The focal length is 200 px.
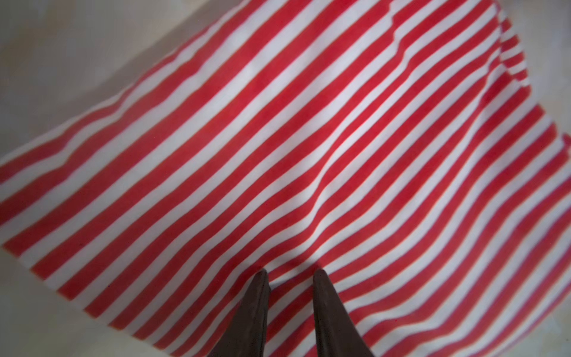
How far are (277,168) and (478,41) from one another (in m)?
0.11

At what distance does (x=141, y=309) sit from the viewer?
0.270ft

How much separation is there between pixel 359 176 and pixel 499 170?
2.73 inches

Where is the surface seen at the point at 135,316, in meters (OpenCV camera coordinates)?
(-0.062, 0.055, 0.082)

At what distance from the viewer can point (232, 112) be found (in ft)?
0.26

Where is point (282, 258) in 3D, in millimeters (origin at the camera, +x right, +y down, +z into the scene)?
(-2, 36, 91)

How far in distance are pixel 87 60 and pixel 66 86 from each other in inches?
0.51

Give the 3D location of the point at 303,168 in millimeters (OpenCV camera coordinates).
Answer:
(7, -2, 85)

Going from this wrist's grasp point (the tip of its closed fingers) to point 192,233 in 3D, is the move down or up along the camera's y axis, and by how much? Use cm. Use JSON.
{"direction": "up", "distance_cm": 2.7}

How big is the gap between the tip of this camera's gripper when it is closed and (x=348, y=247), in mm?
35

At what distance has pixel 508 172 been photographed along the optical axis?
0.10 metres

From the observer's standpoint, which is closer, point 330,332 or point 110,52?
point 330,332

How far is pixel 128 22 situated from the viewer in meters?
0.08

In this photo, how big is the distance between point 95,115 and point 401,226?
135 millimetres

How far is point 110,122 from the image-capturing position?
74 millimetres

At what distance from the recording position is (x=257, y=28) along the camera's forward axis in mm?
76

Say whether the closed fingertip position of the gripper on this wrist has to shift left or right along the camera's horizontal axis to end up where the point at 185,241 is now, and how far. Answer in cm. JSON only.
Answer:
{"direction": "left", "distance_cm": 4.2}

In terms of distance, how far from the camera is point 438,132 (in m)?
0.09

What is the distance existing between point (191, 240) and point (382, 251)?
0.09 m

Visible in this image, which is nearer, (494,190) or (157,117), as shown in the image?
(157,117)

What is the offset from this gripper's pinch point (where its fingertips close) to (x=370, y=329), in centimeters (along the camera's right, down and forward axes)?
(4.3, 2.4, 0.7)

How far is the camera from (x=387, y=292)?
0.326ft

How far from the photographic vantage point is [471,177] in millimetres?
98

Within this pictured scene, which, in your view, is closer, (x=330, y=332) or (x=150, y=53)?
(x=330, y=332)

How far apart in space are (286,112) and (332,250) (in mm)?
63
